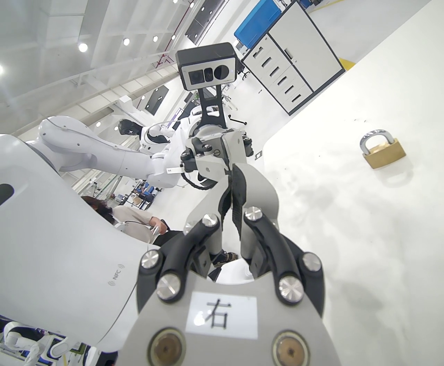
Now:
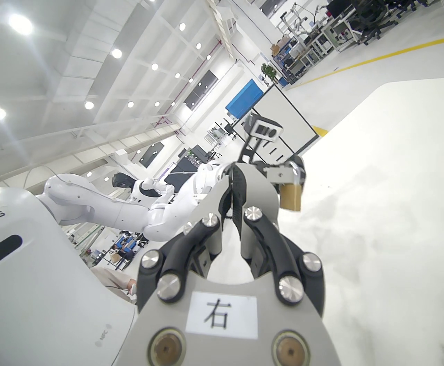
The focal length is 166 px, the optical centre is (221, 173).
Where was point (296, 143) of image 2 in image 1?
[317, 80]
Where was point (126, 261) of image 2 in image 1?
[147, 203]
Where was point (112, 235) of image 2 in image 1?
[132, 181]
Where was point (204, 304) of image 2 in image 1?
on the gripper
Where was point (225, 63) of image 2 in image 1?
out of view
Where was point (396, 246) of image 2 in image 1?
out of view
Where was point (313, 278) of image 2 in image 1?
on the gripper
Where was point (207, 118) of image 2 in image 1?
hidden
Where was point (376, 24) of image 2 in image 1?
out of view
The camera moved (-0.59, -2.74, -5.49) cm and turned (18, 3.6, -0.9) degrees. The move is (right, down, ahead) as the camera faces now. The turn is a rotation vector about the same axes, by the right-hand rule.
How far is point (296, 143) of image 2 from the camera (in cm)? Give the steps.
Match in image 1: (317, 80)
Lens distortion: small
Corrected for the turn = (317, 80) rotated by (-18, -3.6, 0.9) degrees = (295, 143)
Disparity in x = 295 - 296 = -1 px, too small to triangulate
Estimated depth ≈ 214.5 cm
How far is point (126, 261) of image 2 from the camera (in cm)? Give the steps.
Match in image 1: (147, 203)
Lens distortion: too large to triangulate
Estimated depth ≈ 467.5 cm
